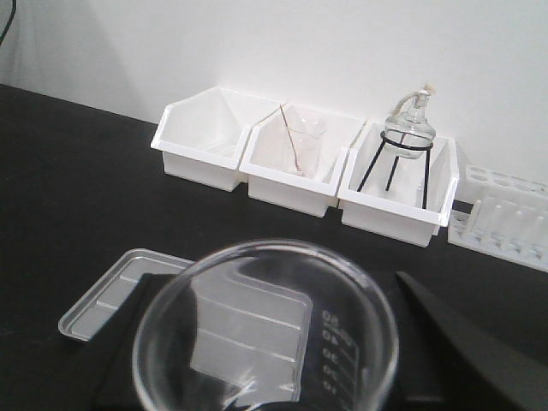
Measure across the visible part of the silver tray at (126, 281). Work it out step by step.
Physical size: about 14.5 cm
Edges: (59, 330), (164, 254)
Size in pixels = sqrt((164 - 59)^2 + (330 - 254)^2) = 130 px
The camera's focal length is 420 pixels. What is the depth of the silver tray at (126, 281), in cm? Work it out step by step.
Depth = focal length * physical size / size in pixels = 420 * 14.5 / 130 = 46.8 cm
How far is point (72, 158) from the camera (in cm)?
74.7
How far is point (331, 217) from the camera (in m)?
0.676
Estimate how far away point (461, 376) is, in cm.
7.4
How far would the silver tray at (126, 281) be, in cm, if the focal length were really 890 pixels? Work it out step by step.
Depth = focal length * physical size / size in pixels = 890 * 14.5 / 130 = 99.3 cm
